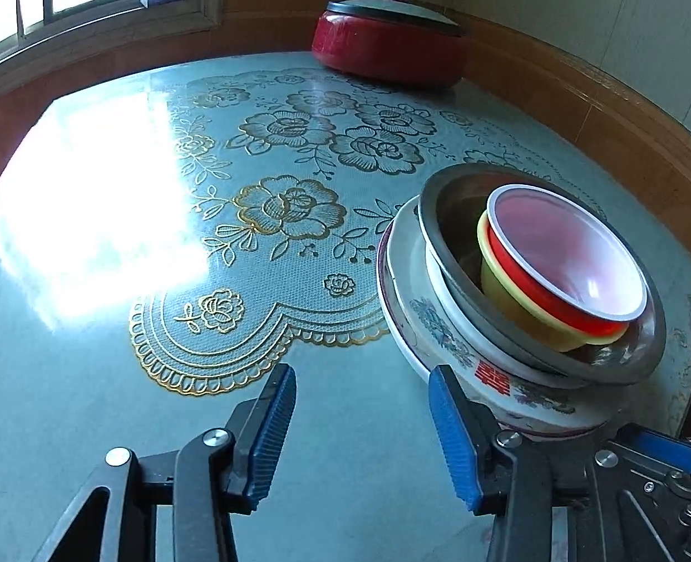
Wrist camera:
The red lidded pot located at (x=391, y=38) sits 0.494 m from the camera.
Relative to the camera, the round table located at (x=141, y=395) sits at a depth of 0.161 m.
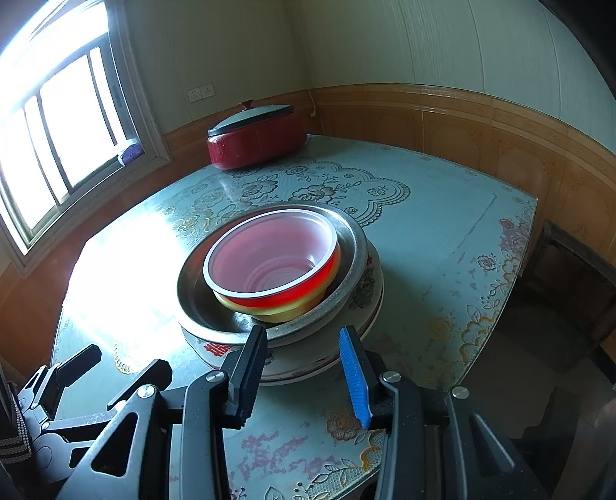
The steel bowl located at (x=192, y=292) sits 0.206 m from the camera.
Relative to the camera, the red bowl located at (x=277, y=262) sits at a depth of 0.240 m.
